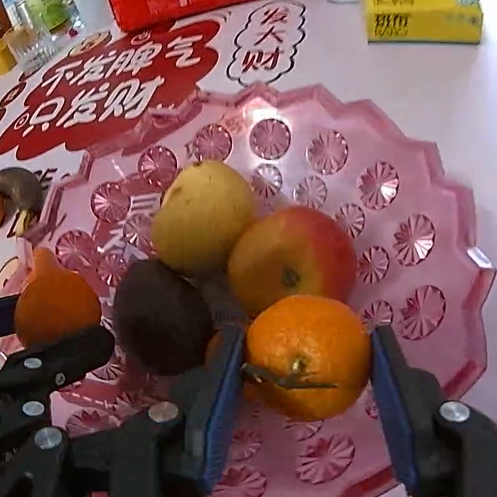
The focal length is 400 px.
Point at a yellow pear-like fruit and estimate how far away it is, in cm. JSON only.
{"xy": [207, 210], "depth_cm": 20.8}
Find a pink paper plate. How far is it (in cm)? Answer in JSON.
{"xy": [296, 481], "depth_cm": 14.5}
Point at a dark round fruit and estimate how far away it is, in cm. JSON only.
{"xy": [160, 315], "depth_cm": 18.9}
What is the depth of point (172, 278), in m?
0.21
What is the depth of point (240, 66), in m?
0.41
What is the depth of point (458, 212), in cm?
19.1
